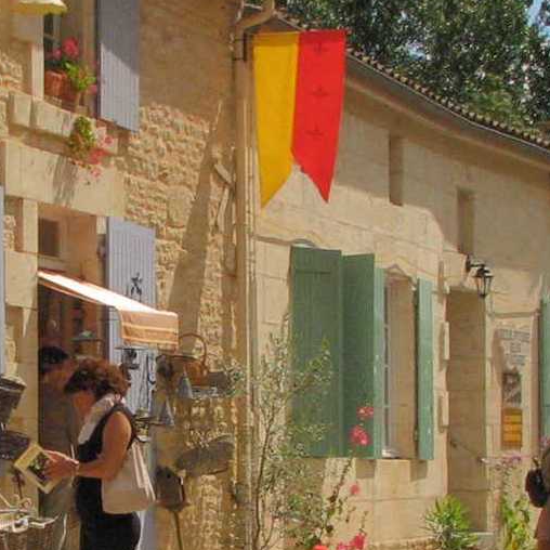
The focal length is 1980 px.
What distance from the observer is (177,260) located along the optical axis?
47.0 feet

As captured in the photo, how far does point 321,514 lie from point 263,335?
1464 mm

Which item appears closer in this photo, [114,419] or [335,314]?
[114,419]

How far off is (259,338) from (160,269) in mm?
1495

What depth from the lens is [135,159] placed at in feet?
45.3

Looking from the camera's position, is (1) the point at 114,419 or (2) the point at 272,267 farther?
(2) the point at 272,267

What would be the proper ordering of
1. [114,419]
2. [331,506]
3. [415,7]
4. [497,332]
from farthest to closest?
1. [415,7]
2. [497,332]
3. [331,506]
4. [114,419]

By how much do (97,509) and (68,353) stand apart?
425cm

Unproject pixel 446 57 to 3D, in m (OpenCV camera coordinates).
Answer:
(3.06, -3.87, 35.48)

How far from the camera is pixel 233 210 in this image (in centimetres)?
1505

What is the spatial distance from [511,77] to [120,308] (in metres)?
24.6

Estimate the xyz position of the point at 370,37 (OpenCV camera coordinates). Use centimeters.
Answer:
(170, -423, 3535)

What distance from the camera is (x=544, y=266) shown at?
69.4ft

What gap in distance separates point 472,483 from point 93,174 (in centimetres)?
761

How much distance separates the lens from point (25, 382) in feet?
40.6

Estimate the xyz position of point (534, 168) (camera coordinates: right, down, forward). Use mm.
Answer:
(2745, -1128, 21018)

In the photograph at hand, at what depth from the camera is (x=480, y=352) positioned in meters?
19.6

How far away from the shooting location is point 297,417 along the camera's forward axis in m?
15.5

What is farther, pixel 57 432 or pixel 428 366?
pixel 428 366

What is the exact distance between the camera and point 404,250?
58.8ft

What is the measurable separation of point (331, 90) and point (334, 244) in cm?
186

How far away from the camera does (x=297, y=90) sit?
594 inches

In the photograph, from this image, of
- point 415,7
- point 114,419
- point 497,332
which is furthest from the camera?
point 415,7
